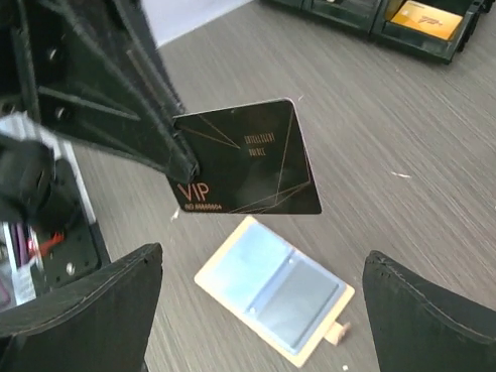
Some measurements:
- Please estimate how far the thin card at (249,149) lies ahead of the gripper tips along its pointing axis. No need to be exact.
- 0.05 meters or so.
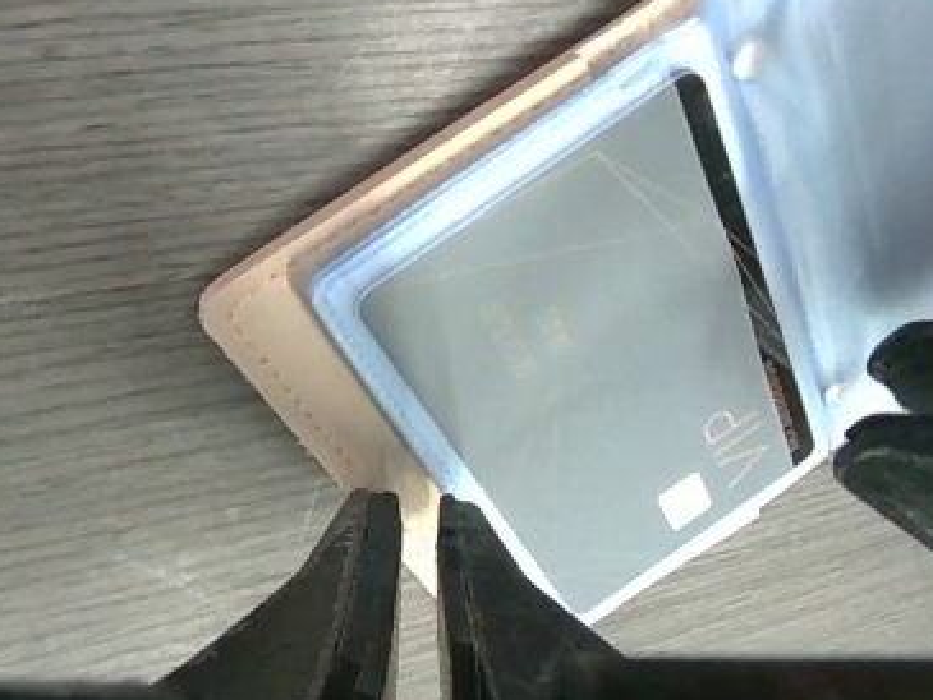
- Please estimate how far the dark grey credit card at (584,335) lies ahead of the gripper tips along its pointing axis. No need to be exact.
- 0.02 meters or so.
